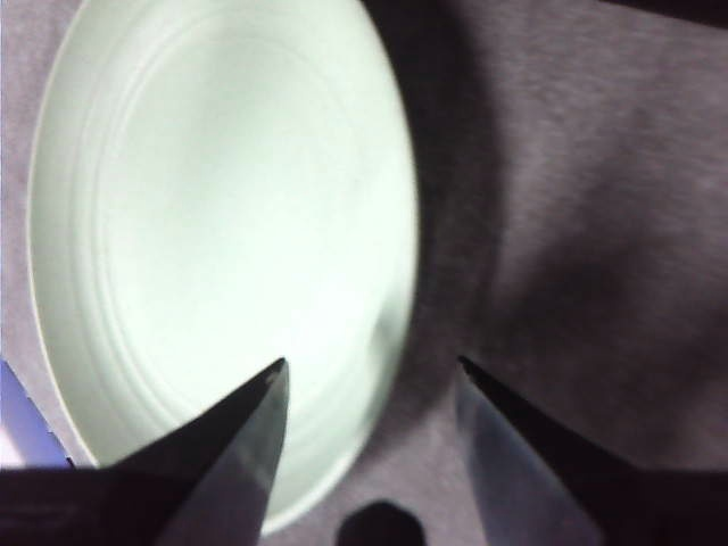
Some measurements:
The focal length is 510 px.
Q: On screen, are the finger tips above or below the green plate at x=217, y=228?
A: below
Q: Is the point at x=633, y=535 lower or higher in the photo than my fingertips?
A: lower
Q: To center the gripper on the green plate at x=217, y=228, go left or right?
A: left
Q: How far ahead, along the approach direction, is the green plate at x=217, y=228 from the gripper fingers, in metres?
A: 0.073
